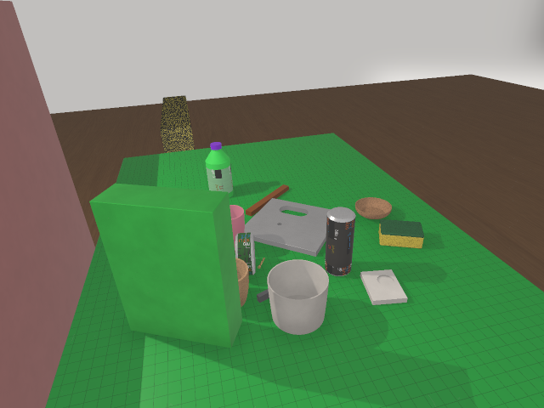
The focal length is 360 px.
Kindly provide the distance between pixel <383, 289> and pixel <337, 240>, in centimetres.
12.3 centimetres.
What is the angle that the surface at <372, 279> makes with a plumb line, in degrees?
89°.
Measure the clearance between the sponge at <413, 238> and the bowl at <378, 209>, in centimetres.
3.1 centimetres.
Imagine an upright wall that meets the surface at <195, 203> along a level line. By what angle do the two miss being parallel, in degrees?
90°.
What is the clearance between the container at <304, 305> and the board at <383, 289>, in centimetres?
8.9 centimetres.
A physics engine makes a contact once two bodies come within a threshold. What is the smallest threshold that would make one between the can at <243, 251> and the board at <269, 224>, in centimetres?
6.0 centimetres.
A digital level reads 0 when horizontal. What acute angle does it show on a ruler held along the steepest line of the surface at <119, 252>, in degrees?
90°.
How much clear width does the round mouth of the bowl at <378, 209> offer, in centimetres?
8.7 centimetres.
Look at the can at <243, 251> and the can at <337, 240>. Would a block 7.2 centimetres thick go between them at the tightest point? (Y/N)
Y.
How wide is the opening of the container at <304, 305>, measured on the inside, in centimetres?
9.8 centimetres.
